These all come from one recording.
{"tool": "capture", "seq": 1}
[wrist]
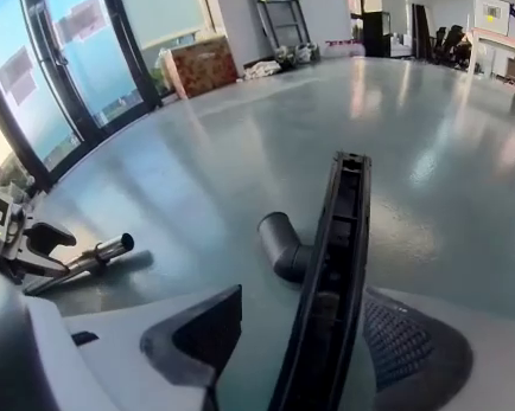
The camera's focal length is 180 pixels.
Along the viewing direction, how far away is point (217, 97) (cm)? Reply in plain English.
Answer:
I'd estimate 116.9 cm.
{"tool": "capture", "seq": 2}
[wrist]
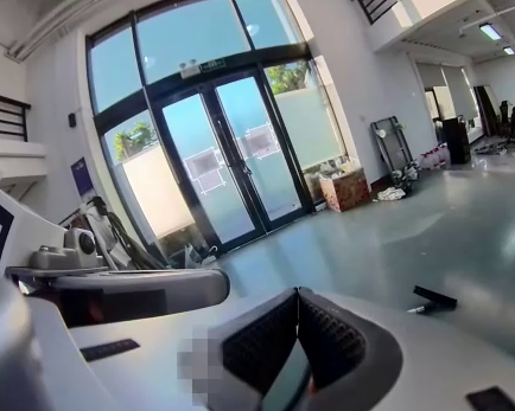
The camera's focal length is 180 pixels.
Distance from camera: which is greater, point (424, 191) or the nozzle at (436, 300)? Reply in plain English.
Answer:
It's point (424, 191).
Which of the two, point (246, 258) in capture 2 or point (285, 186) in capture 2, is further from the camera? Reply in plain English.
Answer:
Farther: point (285, 186) in capture 2
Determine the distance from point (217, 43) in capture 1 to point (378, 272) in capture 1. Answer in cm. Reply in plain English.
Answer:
My estimate is 223.1 cm.
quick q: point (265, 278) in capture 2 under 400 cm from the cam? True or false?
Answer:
True
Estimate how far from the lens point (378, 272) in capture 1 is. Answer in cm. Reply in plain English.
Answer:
Point (378, 272) in capture 1 sits about 14.9 cm away.
